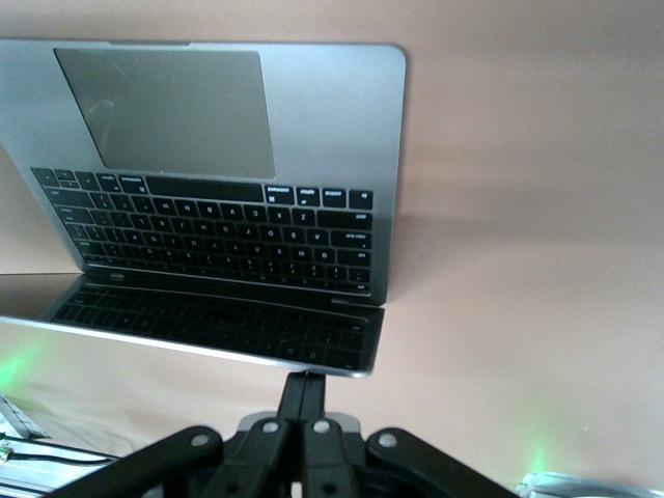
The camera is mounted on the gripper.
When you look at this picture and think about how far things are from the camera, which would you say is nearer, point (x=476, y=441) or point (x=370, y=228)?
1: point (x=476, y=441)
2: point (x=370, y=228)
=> 2
